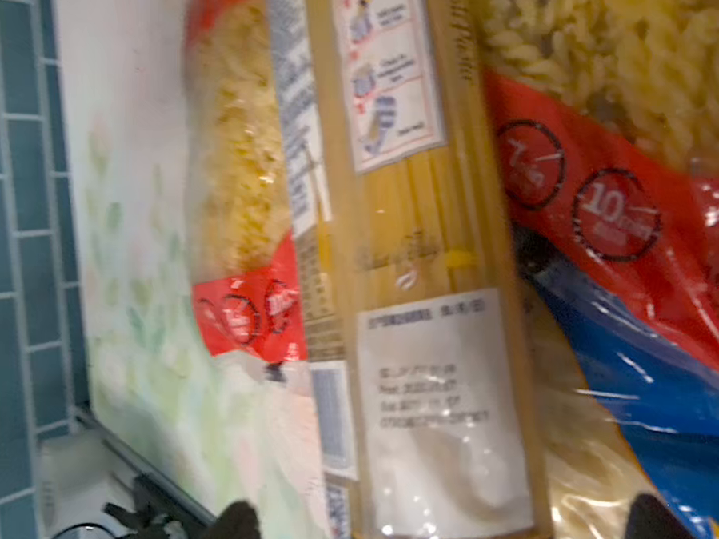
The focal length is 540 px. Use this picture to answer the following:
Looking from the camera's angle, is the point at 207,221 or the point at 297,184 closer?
the point at 297,184

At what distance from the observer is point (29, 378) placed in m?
0.703

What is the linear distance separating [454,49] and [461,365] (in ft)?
0.239

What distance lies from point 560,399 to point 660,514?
6.3cm

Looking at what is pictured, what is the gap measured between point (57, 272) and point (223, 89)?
563 mm

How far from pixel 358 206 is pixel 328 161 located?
0.017 metres

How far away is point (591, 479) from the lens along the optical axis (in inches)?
5.70

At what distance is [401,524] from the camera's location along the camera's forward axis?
0.432 ft

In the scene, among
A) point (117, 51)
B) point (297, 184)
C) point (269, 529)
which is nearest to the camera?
point (297, 184)

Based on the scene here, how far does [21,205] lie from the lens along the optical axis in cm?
67.9

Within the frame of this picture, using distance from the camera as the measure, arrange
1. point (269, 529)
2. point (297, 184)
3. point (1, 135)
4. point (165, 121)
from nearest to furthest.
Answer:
1. point (297, 184)
2. point (269, 529)
3. point (165, 121)
4. point (1, 135)

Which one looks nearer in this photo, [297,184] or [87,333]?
[297,184]

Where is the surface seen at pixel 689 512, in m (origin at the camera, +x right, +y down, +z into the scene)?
(0.081, 0.055, 0.128)

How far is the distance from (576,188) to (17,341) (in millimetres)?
721

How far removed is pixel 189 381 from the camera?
0.462 meters

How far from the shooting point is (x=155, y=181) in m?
0.466

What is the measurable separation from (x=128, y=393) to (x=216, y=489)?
18.2cm

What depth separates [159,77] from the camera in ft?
1.437

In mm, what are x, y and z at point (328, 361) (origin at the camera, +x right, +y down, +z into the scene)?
(-7, 23, 152)

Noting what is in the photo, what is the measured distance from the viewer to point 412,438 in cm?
13.0

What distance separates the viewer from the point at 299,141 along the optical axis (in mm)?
160

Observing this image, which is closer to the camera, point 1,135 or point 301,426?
point 301,426

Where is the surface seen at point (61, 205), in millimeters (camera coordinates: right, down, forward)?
(-352, -76, 704)
